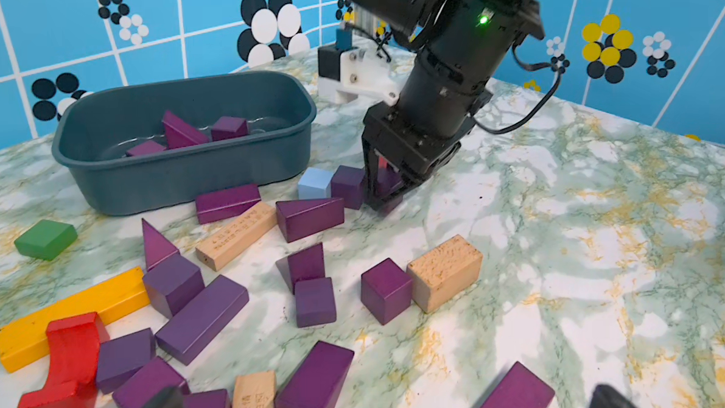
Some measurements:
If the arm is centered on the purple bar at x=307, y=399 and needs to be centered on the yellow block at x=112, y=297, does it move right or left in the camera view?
Left.
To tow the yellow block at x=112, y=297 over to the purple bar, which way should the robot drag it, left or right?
Right.
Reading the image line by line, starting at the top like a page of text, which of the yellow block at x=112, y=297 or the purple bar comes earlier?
The yellow block.
